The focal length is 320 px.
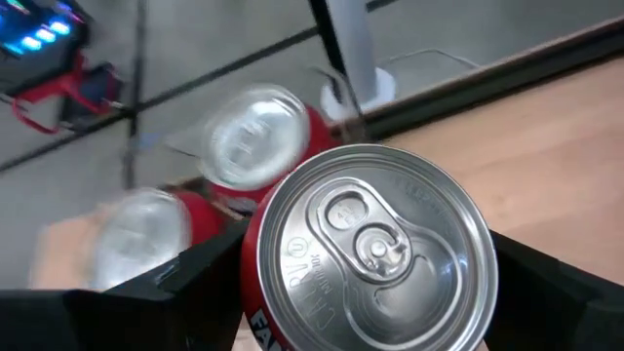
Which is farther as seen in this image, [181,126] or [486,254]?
[181,126]

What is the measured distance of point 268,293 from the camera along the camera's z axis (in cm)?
7.0

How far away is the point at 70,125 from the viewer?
177.1 cm

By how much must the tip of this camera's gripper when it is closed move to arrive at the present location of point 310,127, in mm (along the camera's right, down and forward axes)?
(-12, -43, 35)

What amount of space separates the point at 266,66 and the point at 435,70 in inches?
31.05

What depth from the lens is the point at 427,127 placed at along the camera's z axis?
259 millimetres

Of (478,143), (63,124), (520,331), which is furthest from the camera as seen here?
(63,124)

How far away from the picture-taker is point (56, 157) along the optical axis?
1.757 m

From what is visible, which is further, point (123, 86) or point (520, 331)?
point (123, 86)

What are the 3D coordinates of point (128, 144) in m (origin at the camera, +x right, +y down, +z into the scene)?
(-0.959, -0.177, 1.612)

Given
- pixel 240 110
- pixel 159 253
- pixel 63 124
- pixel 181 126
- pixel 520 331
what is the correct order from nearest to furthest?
pixel 520 331 → pixel 159 253 → pixel 240 110 → pixel 181 126 → pixel 63 124

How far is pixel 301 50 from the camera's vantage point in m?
1.538

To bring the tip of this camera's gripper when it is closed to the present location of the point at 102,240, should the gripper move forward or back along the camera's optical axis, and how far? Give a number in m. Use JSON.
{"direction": "forward", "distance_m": 0.031}

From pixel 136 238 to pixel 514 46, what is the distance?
147.2 centimetres

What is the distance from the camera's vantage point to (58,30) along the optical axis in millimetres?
2017

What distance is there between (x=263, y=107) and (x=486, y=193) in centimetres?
17.0

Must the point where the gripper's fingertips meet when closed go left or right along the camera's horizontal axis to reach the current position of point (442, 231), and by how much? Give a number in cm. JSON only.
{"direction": "right", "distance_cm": 2.1}

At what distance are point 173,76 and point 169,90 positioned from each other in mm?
100

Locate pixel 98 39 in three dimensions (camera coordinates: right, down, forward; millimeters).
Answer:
(-1503, -974, 2175)

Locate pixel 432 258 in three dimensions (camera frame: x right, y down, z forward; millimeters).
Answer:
(27, 19, 74)

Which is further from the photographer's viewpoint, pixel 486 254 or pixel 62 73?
pixel 62 73

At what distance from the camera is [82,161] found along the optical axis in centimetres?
167.0

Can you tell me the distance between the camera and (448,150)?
0.246m

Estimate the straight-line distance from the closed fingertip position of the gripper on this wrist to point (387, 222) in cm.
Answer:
3.5

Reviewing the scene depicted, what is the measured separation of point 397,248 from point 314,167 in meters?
0.029

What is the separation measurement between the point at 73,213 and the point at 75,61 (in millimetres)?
780

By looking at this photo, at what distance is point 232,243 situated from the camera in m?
0.084
